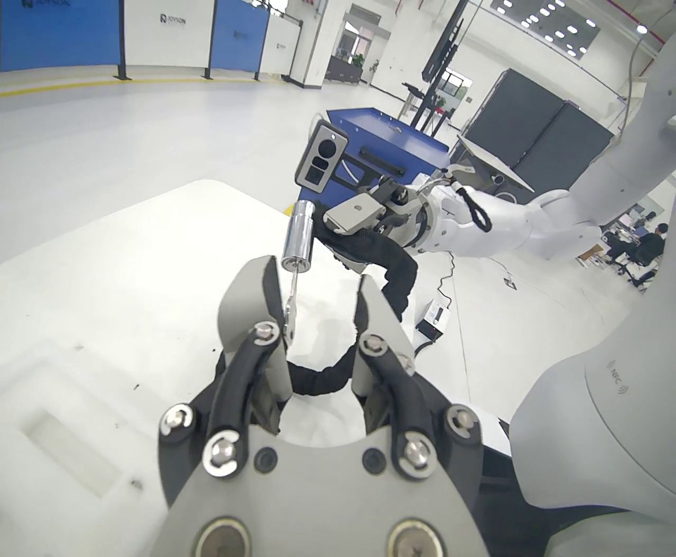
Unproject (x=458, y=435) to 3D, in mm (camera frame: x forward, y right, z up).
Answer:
(65, 36, -40)

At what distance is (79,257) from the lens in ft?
1.170

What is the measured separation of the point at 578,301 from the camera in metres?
2.583

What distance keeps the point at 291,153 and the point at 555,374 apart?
2791mm

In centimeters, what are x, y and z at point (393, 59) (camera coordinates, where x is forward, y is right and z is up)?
(536.8, 156.6, 497.1)

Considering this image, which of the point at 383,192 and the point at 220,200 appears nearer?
the point at 383,192

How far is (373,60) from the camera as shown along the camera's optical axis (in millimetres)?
5516

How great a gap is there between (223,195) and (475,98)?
629.4 cm

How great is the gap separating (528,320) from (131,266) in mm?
2528

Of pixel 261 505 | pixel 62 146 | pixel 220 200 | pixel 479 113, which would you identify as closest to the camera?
pixel 261 505

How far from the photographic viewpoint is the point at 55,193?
1.267 metres

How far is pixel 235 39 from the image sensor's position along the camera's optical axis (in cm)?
340.8

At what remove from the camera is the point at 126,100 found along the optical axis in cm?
227.0

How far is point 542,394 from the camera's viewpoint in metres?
0.347

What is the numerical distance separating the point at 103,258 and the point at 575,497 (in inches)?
27.29

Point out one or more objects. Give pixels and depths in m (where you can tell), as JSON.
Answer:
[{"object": "small flat silver key", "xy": [289, 304]}, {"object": "polished chrome lock cylinder", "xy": [296, 238], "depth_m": 0.151}]

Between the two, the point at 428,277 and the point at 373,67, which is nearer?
the point at 428,277

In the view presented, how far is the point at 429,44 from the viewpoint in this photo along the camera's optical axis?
4971 mm
